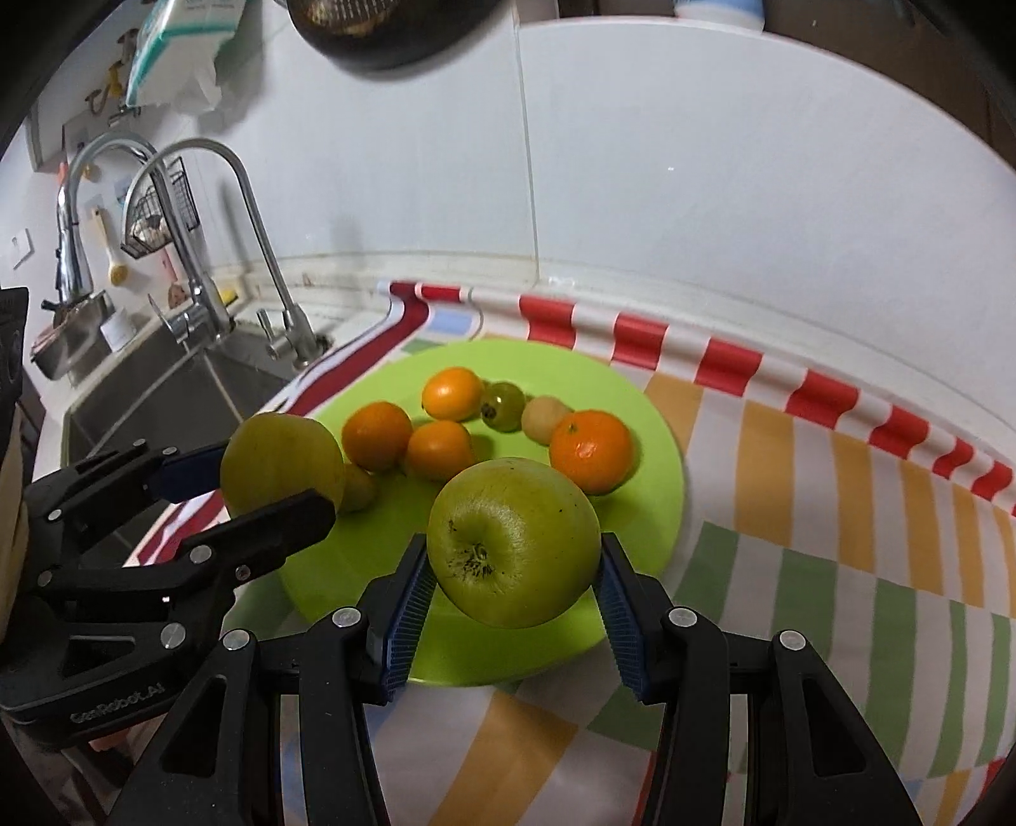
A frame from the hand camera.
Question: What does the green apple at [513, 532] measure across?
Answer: about 0.047 metres

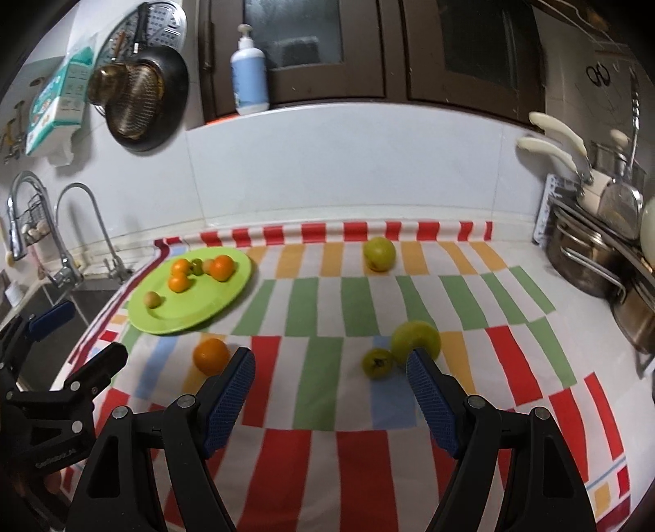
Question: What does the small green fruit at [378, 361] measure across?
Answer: about 0.029 metres

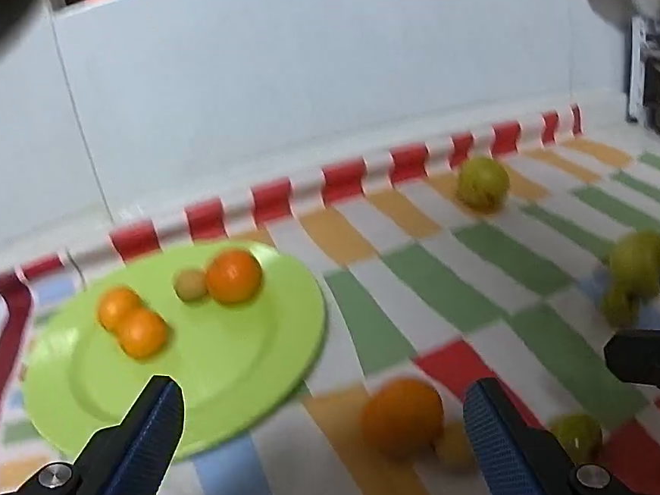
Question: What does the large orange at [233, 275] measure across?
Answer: about 0.041 metres

